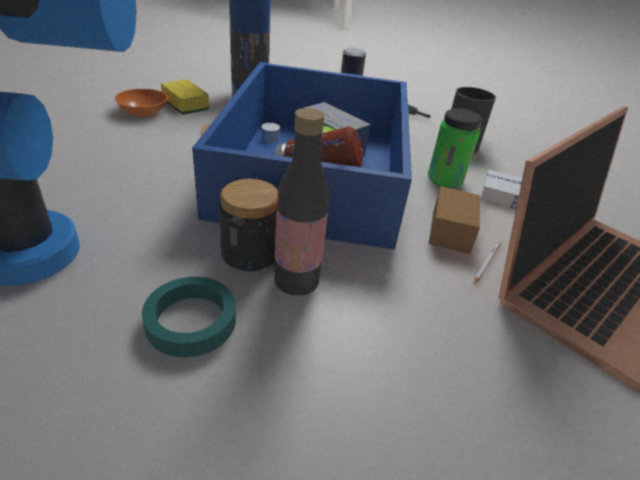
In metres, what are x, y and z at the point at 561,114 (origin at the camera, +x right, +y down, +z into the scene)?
(0.630, -0.327, 1.208)

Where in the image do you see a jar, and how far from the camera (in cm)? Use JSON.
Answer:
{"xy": [248, 224], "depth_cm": 56.6}

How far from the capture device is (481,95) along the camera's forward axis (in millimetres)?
963

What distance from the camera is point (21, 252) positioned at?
558 mm

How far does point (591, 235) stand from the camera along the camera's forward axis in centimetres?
74.1

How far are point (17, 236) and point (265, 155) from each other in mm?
316

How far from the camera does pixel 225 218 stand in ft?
1.881

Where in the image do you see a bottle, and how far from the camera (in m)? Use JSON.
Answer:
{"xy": [302, 209], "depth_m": 0.511}

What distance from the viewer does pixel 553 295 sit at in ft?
2.027

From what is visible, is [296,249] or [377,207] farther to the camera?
[377,207]

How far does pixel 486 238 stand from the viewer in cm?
73.1

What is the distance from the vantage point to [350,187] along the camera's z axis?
0.633m

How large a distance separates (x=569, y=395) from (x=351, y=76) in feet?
2.245

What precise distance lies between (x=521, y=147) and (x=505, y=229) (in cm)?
35.2

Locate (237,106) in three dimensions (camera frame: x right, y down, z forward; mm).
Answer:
(-139, -225, 781)

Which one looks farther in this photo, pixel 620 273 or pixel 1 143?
pixel 620 273

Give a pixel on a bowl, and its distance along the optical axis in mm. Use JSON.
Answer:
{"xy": [141, 100], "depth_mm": 1007}

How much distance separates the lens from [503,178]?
32.94 inches

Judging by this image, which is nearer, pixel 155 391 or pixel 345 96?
pixel 155 391

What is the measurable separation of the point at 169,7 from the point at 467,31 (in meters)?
1.172
